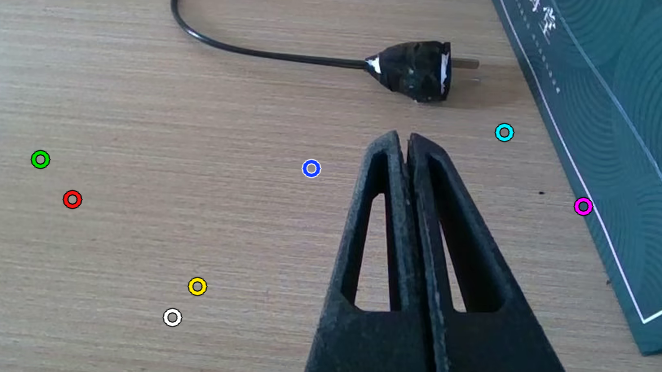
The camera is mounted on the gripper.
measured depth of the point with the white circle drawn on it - 0.218m
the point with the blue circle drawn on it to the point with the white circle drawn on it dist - 0.089m
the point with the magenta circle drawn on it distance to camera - 0.226m
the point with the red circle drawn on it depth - 0.249m
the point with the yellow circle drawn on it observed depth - 0.224m
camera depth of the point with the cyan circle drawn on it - 0.255m
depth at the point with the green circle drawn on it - 0.260m
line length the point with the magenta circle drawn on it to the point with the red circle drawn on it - 0.232m
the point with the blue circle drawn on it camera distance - 0.250m
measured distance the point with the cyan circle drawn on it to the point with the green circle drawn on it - 0.227m
